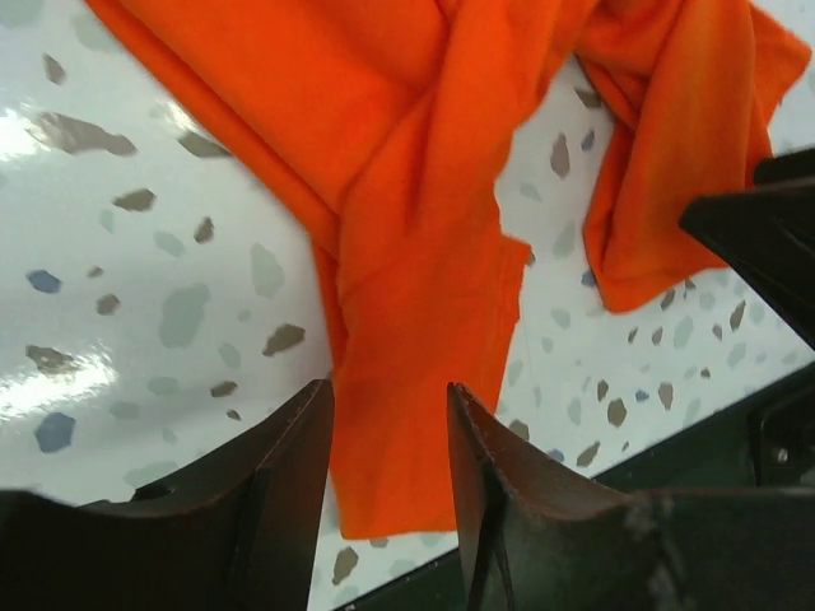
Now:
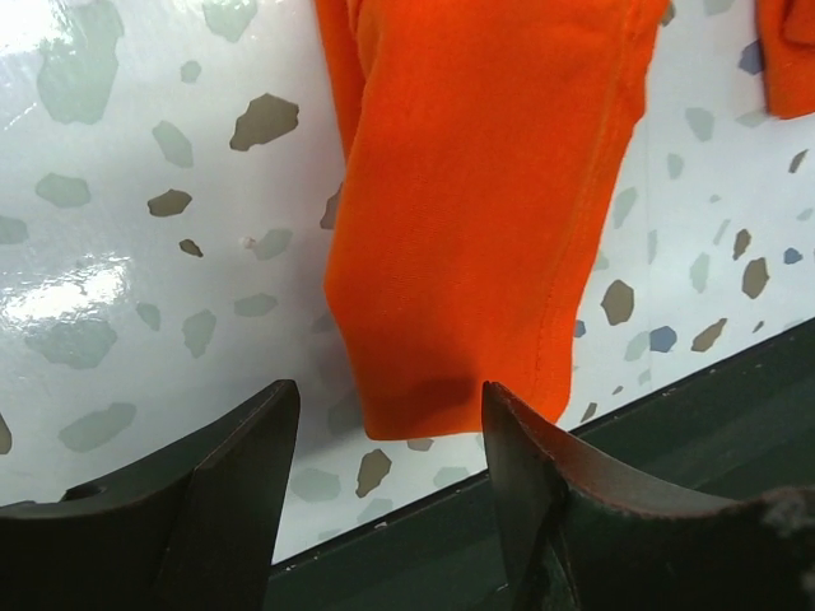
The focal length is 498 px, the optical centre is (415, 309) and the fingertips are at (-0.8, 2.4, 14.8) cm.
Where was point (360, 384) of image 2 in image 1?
[339, 498]
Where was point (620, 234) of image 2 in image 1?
[514, 390]
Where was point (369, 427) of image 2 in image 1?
[344, 530]
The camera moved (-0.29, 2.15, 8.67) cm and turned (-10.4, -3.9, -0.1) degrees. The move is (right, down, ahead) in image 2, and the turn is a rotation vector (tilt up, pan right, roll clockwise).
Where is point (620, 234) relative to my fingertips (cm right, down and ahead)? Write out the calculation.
Same point in image 1: (514, 390)
Lens distortion: small
With the camera's turn undone = (514, 390) rotated by (10.4, 3.9, 0.1) degrees = (548, 300)
Shift in x = 548 - 620 = -72 px
Pixels from centre = 548 - 415 = 133 px
Depth = (focal length * move right - pixels from centre * move ahead) / shift = (498 * (-0.29) - 133 * 8.67) / (-72) = (-144.42 - 1153.11) / (-72) = -1297.53 / (-72) = 18.0 cm
Right of the camera = (x - centre x) * depth / focal length = (620 - 415) * 18.0 / 498 = 7.4 cm
Down from the camera = (y - centre y) * depth / focal length = (234 - 309) * 18.0 / 498 = -2.7 cm
Offset = (right, down, depth) - fingertips = (7.4, -2.7, 18.0) - (-0.8, 2.4, 14.8) = (8.2, -5.1, 3.2) cm
Between the fingers? no
